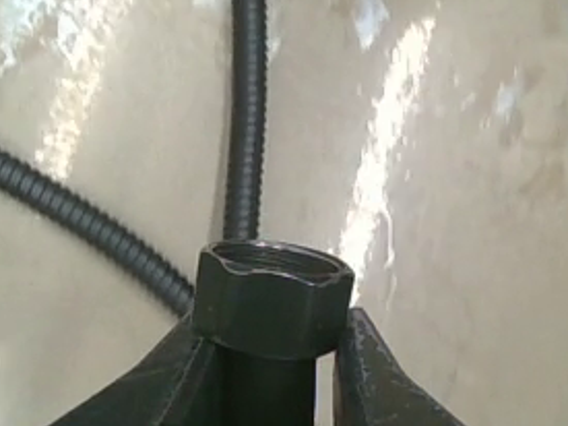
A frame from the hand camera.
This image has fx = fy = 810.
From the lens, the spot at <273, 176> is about 32 cm away.
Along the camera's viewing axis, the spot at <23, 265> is 30 cm out.
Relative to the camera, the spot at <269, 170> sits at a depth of 32 cm.
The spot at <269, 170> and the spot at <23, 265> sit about 10 cm from each other.
